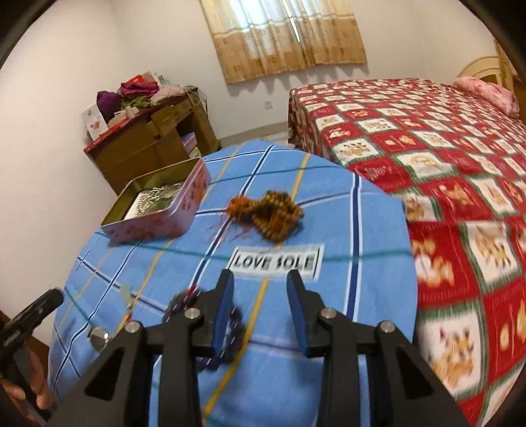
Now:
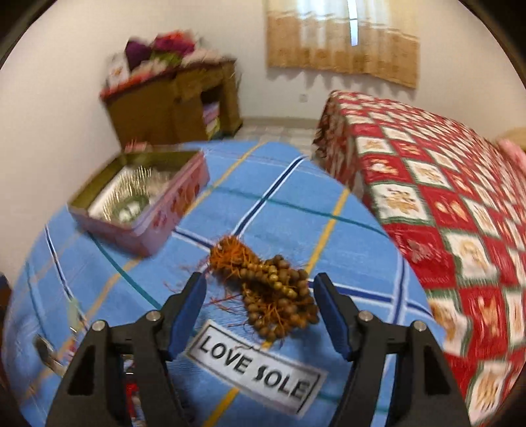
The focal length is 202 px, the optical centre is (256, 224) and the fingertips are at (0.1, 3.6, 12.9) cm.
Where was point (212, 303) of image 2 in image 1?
[235, 237]
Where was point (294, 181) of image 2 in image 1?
[271, 159]
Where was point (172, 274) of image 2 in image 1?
[203, 234]
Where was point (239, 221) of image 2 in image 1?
[240, 190]
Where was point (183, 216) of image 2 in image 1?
[200, 204]
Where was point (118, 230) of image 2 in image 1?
[156, 218]
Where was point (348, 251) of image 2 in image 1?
[316, 181]
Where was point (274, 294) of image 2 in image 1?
[272, 210]
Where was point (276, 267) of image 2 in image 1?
[269, 195]
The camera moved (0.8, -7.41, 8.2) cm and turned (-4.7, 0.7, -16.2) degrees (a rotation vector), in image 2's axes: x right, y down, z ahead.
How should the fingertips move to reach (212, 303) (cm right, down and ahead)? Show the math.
In image 1: (235, 237)
Lens distortion: small
With the camera's turn undone = (235, 237) rotated by (4.7, -0.7, 16.2) degrees = (232, 214)
Disparity in y = 214 - 303 = -89 px
Pixels from centre = 214 - 224 = -10 px
Depth = (focal length * move down - pixels from centre * move ahead) / disparity = (202 * (-7.41) - (-10) * 8.2) / (-89) = (-1496.82 - (-82)) / (-89) = -1414.82 / (-89) = 15.9 cm
Right of the camera ≈ -3.8 cm
Down from the camera ≈ 6.7 cm
From the fingertips = (right, down, depth) - fingertips = (-3.8, 6.7, 15.9) - (0.1, 3.6, 12.9) = (-3.9, 3.1, 3.0) cm
Between the fingers? no
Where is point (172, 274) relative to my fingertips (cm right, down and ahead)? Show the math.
In image 1: (203, 234)
Lens distortion: small
With the camera's turn undone = (203, 234) rotated by (4.7, -0.7, 16.2) degrees = (202, 202)
Disparity in y = 202 - 274 = -72 px
Pixels from centre = 202 - 224 = -22 px
Depth = (focal length * move down - pixels from centre * move ahead) / disparity = (202 * (-7.41) - (-22) * 8.2) / (-72) = (-1496.82 - (-180.4)) / (-72) = -1316.42 / (-72) = 18.3 cm
Right of the camera ≈ -8.3 cm
Down from the camera ≈ 5.0 cm
From the fingertips = (right, down, depth) - fingertips = (-8.3, 5.0, 18.3) - (0.1, 3.6, 12.9) = (-8.4, 1.4, 5.4) cm
Between the fingers? no
